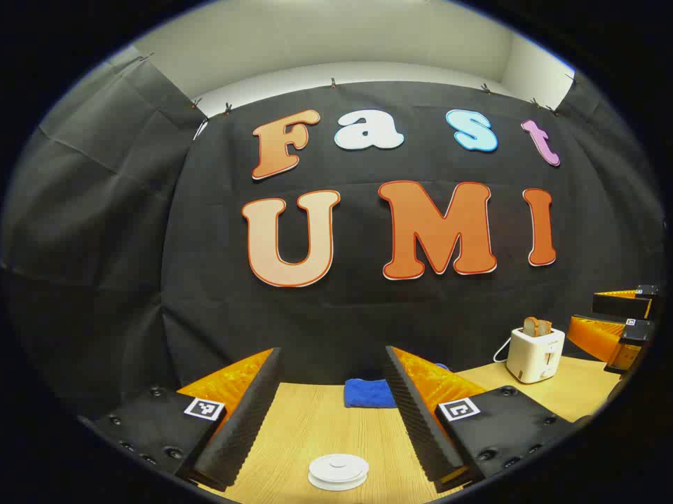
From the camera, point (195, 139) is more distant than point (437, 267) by 11.5 centimetres.
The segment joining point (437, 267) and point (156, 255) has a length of 91.2 centimetres.
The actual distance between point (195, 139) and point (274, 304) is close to 85.1 centimetres.
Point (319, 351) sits 63.8 centimetres from the camera.
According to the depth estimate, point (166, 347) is 55.4 centimetres from the camera.
